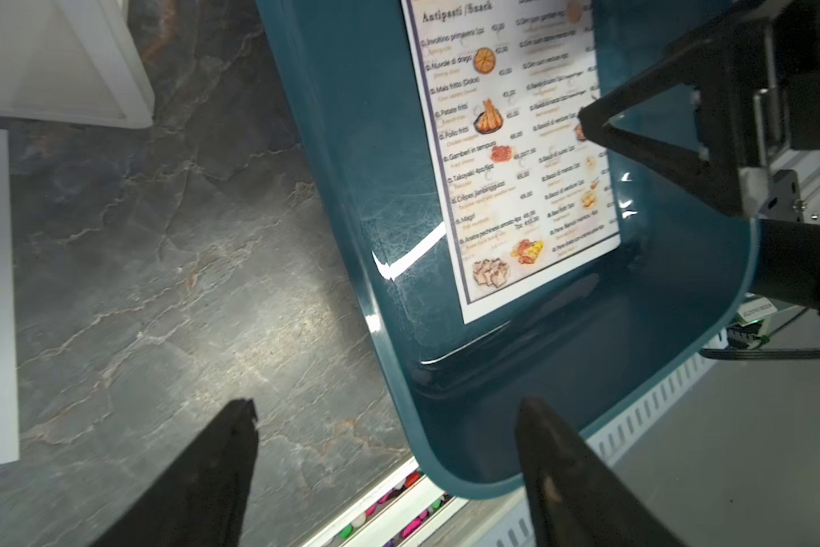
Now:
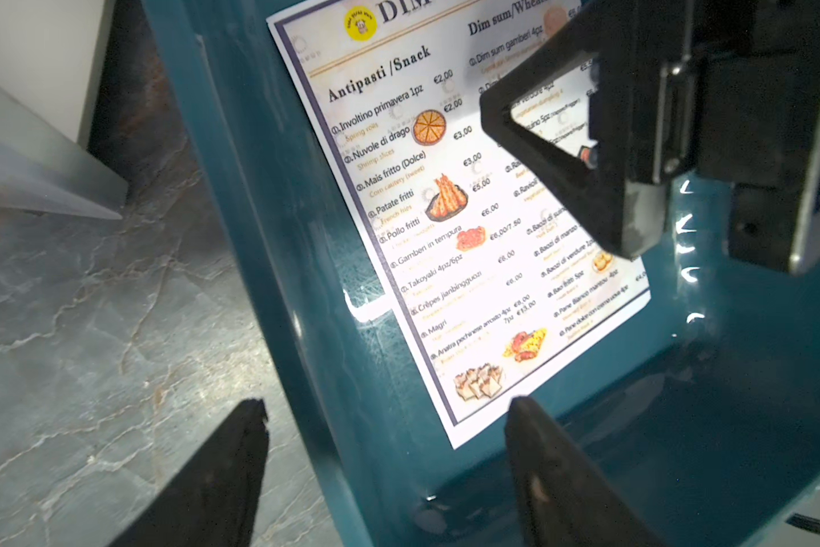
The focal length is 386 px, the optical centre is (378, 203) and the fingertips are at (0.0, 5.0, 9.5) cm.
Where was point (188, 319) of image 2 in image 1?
[209, 213]
